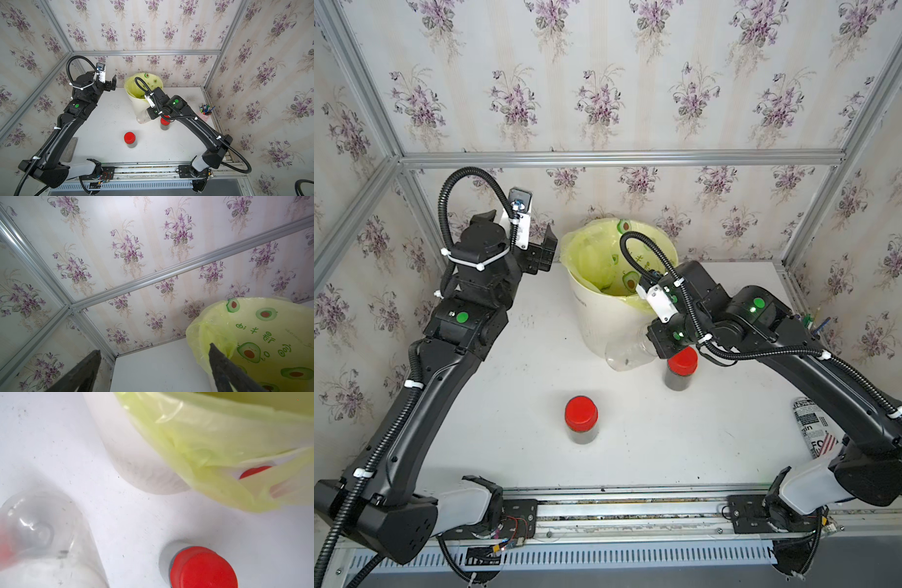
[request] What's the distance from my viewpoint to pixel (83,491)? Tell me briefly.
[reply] I'd estimate 369 mm.
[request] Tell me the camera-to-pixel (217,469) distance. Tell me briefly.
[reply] It's 141 mm away.
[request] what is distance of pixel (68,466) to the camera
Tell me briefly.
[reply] I'd estimate 371 mm.
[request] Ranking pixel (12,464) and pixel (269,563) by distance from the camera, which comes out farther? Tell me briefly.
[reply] pixel (269,563)
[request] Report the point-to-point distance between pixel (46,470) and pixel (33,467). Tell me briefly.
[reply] Close to 26 mm.
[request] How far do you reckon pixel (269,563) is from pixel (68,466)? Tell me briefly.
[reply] I'd say 392 mm.
